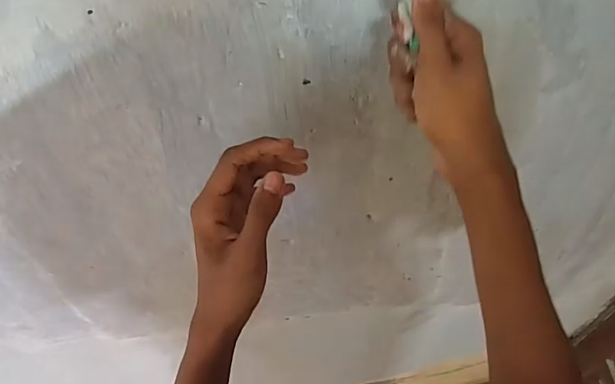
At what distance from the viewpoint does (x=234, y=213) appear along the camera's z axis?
0.33 m

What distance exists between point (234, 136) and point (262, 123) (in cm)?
2.6

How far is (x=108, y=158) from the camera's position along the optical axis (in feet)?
1.29

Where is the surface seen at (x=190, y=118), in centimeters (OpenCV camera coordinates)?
(-9.7, -6.1, 37.9)

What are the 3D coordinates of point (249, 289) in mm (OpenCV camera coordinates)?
(-41, 67, 322)

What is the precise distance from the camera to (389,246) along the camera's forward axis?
60.3cm

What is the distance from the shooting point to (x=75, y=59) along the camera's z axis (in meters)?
0.31

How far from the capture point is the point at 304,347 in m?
0.89

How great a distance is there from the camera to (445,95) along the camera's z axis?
0.27m

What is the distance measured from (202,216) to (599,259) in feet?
2.57

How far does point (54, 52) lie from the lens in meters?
0.30

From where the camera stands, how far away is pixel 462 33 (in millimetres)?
278

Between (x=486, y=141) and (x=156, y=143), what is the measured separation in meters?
0.27

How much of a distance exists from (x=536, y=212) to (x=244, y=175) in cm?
44.0

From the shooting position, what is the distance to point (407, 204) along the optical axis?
0.53 meters

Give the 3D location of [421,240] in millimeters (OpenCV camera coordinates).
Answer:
(149, 64, 602)

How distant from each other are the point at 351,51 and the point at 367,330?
24.70 inches
